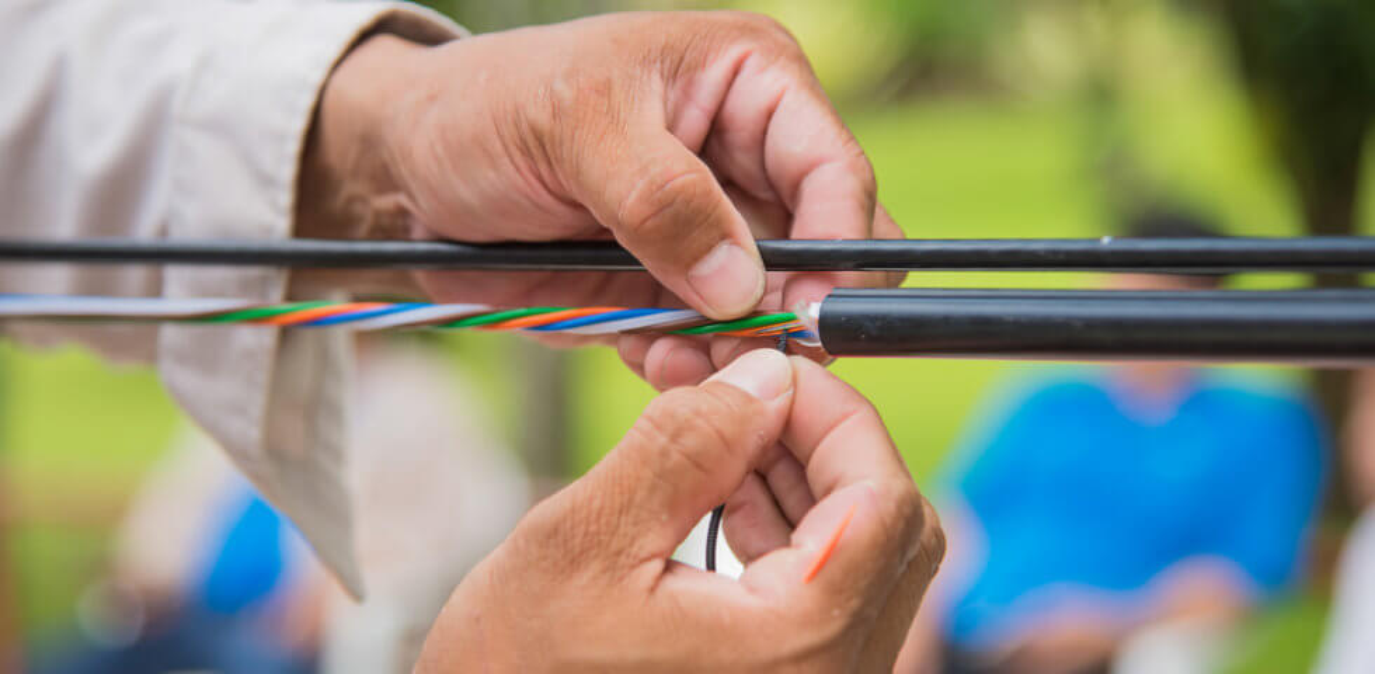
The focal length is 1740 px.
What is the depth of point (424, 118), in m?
0.923
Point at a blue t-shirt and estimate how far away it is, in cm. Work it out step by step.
Pixel: (1134, 493)
Edge pixels: (980, 527), (1322, 448)
Size in the image = sqrt((1322 - 980)**2 + (527 - 448)**2) = 351 px
True size ~ 42.0 cm
Distance from the camera = focal length * true size / size in the image = 1740 * 42.0 / 351 = 208.2 cm
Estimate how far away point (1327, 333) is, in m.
0.669
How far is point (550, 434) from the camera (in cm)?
259.2
